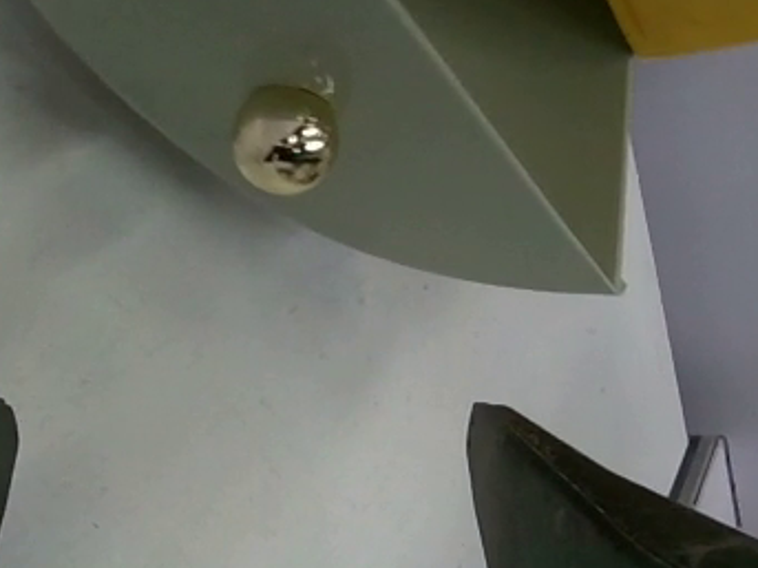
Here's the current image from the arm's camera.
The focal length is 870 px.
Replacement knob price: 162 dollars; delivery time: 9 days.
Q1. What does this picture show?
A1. It is a close view of a grey-green object with a shiny gold-coloured knob above a pale surface, with parts of a dark gripper at the edges.

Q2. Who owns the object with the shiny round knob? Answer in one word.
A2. Unknown

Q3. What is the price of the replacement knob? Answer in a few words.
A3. 162 dollars

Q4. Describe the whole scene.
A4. A grey-green piece with a curved edge and a shiny, round, gold-coloured knob hangs over a pale, slightly speckled surface. Something yellow shows in the top right corner. Dark gripper fingers show at the left edge and the lower right.

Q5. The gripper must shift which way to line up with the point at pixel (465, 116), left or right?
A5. Right

